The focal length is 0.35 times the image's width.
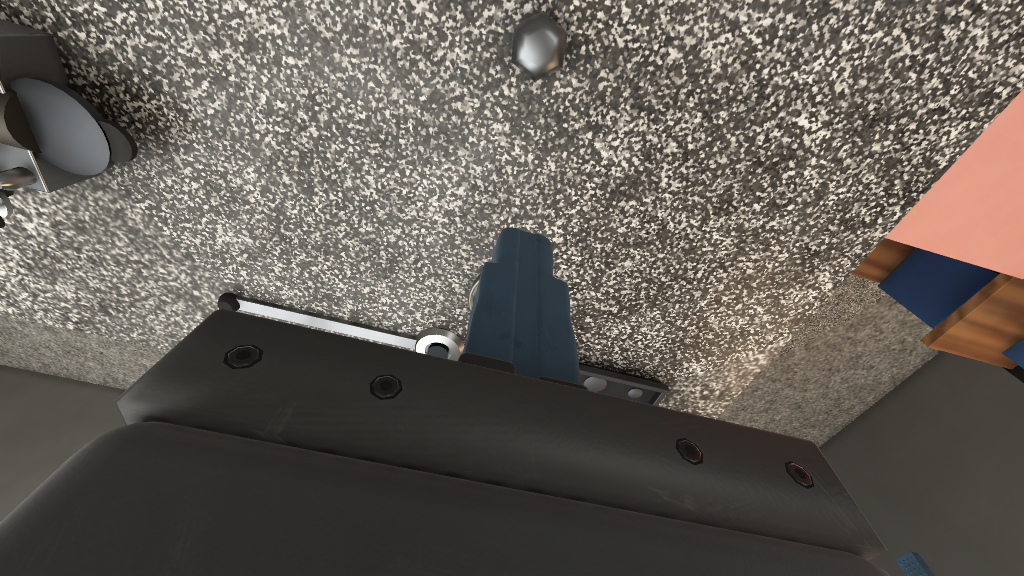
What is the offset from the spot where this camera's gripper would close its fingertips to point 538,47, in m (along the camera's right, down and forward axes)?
(0.018, -0.179, 0.158)

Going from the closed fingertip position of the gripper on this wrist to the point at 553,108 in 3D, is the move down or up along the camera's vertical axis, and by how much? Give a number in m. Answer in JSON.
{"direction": "up", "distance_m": 0.150}

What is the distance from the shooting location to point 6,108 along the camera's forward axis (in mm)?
314

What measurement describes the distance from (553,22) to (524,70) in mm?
40

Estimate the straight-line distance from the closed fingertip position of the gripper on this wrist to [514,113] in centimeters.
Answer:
25.1

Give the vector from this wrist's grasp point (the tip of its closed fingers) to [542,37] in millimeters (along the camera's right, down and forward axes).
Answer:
(21, -185, 154)

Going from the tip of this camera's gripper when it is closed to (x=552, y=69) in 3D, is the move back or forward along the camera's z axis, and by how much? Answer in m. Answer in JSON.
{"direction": "forward", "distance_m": 0.169}

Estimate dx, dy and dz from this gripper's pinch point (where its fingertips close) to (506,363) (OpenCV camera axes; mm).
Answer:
(-5, 30, -70)

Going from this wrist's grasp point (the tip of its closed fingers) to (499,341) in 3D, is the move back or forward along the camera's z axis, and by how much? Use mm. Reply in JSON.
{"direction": "back", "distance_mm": 61}

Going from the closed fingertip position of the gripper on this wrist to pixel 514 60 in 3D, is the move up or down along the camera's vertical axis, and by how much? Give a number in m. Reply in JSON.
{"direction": "up", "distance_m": 0.175}

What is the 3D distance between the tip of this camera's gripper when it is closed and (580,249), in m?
0.29

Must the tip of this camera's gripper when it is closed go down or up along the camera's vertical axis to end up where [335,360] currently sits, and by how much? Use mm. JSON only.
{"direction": "down", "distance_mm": 25}

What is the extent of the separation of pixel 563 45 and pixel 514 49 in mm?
40

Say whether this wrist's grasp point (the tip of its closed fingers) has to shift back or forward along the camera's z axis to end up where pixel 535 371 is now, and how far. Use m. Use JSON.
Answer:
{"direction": "back", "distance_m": 0.064}

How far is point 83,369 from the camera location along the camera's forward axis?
5.878ft

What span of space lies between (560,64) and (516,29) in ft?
0.14

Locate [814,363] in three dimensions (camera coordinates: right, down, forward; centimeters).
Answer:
(121.8, 30.4, 155.0)

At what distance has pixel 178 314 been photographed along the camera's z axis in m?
0.52

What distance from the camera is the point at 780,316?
0.47m

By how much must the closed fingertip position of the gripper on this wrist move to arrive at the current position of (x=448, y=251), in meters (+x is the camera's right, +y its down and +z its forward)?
(-0.076, -0.028, 0.289)
